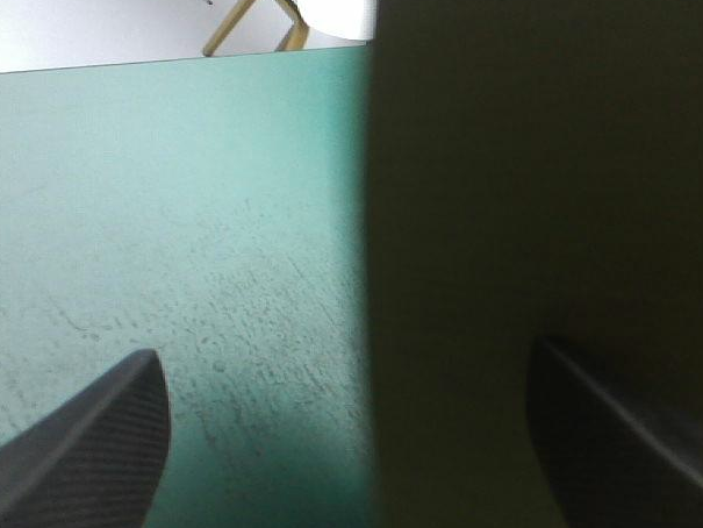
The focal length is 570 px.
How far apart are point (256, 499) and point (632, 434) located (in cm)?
35.4

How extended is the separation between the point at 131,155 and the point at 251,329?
0.21 meters

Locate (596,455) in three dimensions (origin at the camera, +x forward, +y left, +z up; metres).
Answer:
(0.094, -0.039, -0.030)

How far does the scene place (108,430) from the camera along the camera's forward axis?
0.306ft

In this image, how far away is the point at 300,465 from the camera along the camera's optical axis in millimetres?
425

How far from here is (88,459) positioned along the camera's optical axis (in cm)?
8.7

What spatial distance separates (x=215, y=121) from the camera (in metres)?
0.63

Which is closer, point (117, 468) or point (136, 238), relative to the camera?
point (117, 468)

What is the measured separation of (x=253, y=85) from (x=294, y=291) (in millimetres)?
314

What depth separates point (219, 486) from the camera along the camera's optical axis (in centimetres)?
38.9

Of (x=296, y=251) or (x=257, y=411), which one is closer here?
(x=257, y=411)

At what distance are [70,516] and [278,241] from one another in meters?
0.48

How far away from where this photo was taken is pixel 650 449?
79 mm

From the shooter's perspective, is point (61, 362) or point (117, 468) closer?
point (117, 468)

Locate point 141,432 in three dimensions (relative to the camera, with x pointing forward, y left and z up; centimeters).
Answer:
(10.6, 3.8, -3.0)

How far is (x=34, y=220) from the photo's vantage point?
44.5cm

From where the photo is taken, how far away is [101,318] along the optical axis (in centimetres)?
42.2
